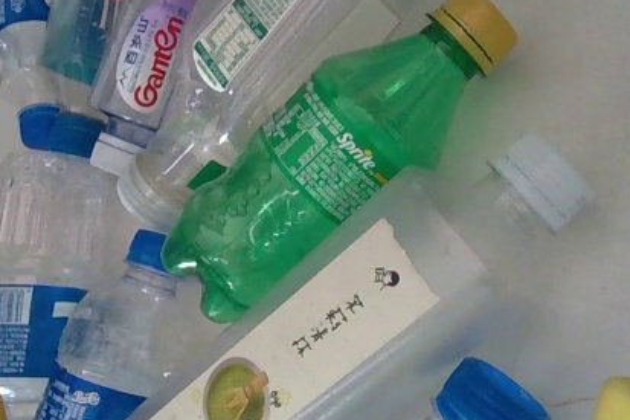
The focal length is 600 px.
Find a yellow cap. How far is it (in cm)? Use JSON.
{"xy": [473, 22], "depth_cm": 20.9}
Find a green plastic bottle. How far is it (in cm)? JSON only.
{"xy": [372, 113], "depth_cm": 21.0}
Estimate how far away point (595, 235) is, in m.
0.212
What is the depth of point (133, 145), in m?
0.308
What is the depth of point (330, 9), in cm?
23.3
